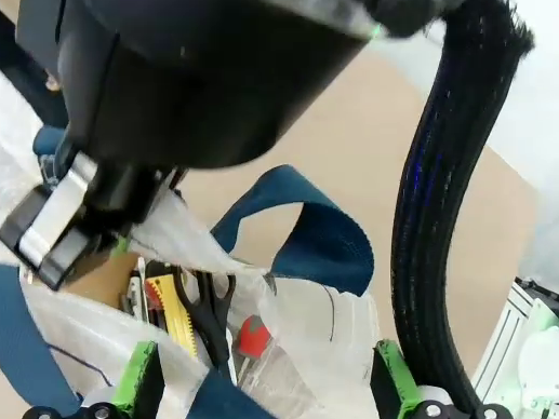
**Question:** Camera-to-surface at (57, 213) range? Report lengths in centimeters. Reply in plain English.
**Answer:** The picture puts the surface at (57, 213) at a depth of 9.9cm.

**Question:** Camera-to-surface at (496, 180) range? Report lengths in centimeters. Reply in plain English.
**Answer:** The picture puts the surface at (496, 180) at a depth of 57.4cm.

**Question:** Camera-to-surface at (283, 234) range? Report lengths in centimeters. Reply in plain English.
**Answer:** The picture puts the surface at (283, 234) at a depth of 45.9cm.

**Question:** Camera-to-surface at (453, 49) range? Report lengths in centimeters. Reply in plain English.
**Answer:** The picture puts the surface at (453, 49) at a depth of 7.9cm.

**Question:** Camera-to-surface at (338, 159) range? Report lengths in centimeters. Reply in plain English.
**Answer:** The picture puts the surface at (338, 159) at a depth of 52.0cm.

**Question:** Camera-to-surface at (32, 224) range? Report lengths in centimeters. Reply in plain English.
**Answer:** The picture puts the surface at (32, 224) at a depth of 9.8cm.

